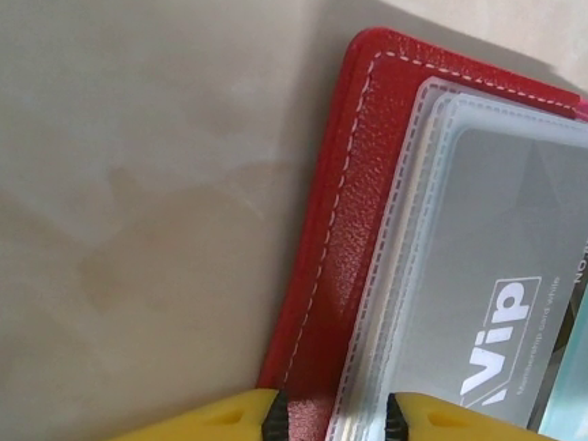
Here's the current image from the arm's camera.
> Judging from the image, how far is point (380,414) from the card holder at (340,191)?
around 44 mm
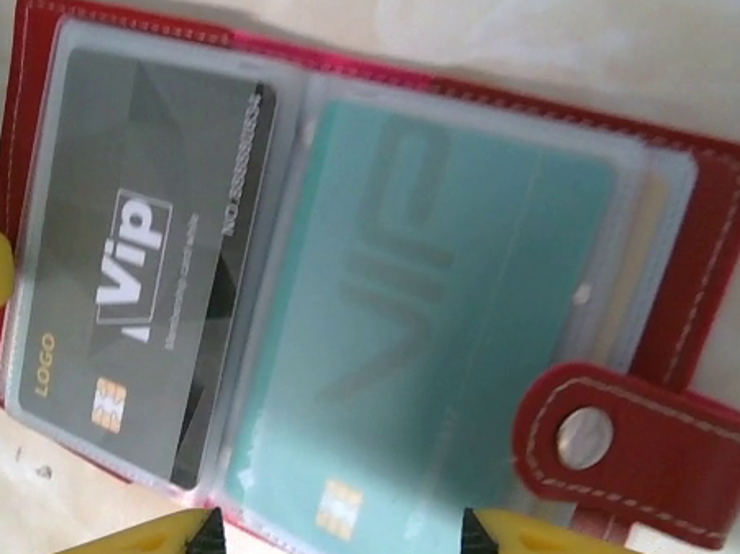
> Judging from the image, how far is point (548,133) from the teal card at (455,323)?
around 36 mm
